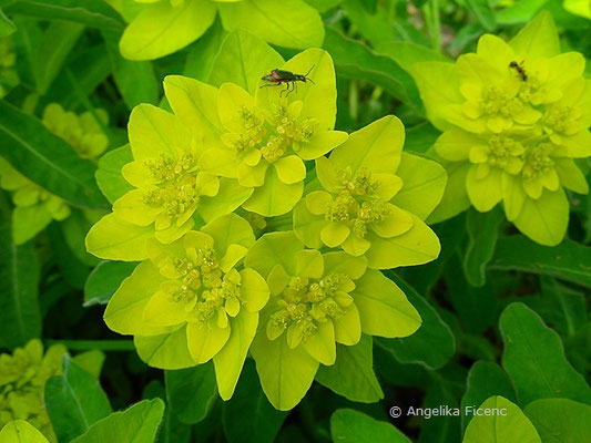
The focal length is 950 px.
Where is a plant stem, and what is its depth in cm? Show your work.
Location: (94, 344)
Endpoints: (46, 343), (133, 346)
Size in pixels = √((133 − 46)² + (346 − 343)²) = 87 px
Actual size ≈ 2.1 cm
Depth = focal length × actual size / size in pixels = 950 × 2.1 / 87 = 22.9 cm
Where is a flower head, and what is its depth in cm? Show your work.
Location: (513, 126)
Endpoints: (498, 38), (527, 235)
Size in pixels = √((527 − 498)² + (235 − 38)²) = 199 px
Actual size ≈ 4.0 cm
Depth = focal length × actual size / size in pixels = 950 × 4.0 / 199 = 19.1 cm
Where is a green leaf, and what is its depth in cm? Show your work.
Location: (370, 67)
Endpoints: (325, 39), (420, 104)
Size in pixels = √((420 − 325)² + (104 − 39)²) = 115 px
Actual size ≈ 2.4 cm
Depth = focal length × actual size / size in pixels = 950 × 2.4 / 115 = 19.8 cm
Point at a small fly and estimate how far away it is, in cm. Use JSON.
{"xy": [286, 80], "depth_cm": 16.6}
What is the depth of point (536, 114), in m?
0.187
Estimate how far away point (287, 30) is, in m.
0.186
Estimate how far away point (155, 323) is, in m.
0.162
